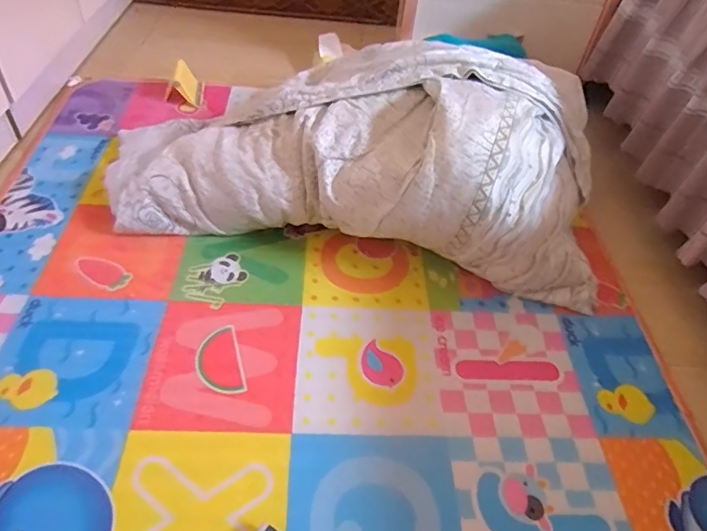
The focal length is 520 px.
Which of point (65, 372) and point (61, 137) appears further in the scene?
point (61, 137)

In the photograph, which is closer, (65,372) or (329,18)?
(65,372)

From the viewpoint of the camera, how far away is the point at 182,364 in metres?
0.767

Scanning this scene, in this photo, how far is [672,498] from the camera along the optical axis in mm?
687

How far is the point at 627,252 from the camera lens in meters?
0.998

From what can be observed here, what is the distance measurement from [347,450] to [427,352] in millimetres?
200

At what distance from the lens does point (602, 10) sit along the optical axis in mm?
1197

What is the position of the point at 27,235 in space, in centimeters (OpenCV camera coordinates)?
(-57.1, -5.2, 91.8)

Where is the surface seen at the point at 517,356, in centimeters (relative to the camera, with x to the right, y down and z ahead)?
(25.4, 14.0, 81.2)

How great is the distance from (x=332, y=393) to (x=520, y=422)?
0.269 meters

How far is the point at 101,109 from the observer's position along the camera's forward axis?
121.0 cm

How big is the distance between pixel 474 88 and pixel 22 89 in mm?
931

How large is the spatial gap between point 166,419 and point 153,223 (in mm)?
364

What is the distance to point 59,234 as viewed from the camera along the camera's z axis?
3.041 ft

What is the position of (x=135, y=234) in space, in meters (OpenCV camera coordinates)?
(-0.380, -0.055, 0.917)

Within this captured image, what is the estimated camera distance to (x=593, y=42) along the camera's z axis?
1.245 m

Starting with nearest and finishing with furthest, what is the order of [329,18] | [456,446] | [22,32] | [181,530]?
[181,530] < [456,446] < [22,32] < [329,18]

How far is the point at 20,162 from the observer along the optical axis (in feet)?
3.485

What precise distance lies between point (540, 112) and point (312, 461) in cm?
62.5

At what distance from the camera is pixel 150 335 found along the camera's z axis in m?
0.797

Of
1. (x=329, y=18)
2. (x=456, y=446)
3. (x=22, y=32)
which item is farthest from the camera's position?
(x=329, y=18)

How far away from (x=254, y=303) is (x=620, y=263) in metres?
0.682

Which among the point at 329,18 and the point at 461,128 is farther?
the point at 329,18
